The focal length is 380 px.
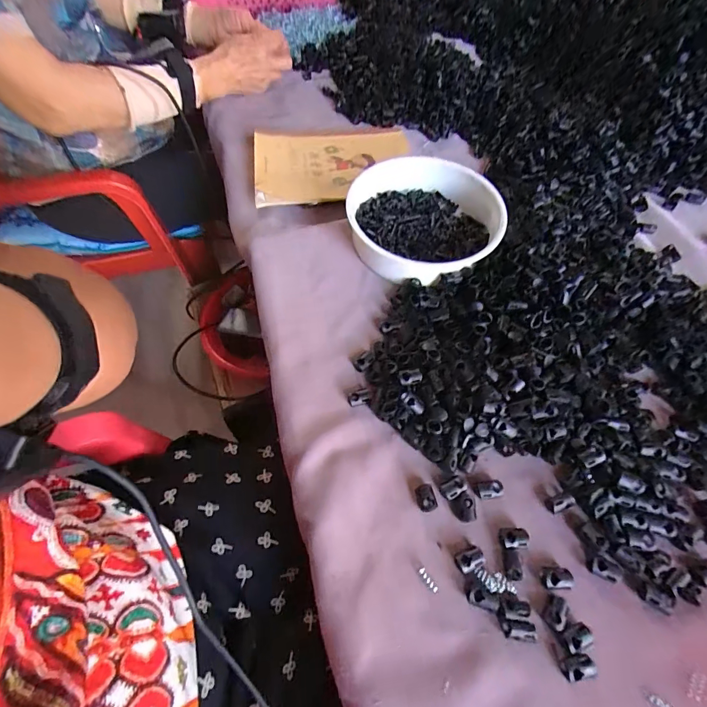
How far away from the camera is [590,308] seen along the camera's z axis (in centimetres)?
35.5

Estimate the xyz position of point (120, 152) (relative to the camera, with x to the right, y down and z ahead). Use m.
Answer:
(-0.369, -0.317, 0.601)

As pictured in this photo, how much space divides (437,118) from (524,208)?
0.731 feet

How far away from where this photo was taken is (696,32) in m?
0.487

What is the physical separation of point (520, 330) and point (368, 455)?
0.572 ft

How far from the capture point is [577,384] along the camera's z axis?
12.63 inches

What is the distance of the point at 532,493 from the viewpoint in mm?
301

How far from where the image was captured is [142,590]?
260mm

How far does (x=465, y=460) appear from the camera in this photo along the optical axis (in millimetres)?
306

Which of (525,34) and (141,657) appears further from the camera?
(525,34)

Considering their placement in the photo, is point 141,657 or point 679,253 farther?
point 679,253

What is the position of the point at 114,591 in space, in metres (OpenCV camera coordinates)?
(-0.154, 0.154, 0.246)

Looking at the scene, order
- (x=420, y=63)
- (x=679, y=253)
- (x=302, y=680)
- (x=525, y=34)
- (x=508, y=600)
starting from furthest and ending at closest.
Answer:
1. (x=525, y=34)
2. (x=420, y=63)
3. (x=679, y=253)
4. (x=302, y=680)
5. (x=508, y=600)

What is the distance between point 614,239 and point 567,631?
36.5cm

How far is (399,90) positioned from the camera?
54.0cm

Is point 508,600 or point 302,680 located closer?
point 508,600

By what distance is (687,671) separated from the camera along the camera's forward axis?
9.85 inches

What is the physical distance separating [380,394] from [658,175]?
469 mm

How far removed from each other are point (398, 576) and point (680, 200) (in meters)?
0.543

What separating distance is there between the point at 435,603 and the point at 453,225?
13.95 inches

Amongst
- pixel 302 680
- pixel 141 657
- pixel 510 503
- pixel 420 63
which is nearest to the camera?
pixel 141 657

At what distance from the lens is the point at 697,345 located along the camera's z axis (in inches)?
13.74

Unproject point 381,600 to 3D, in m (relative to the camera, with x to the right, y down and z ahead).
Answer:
(0.020, 0.172, 0.265)
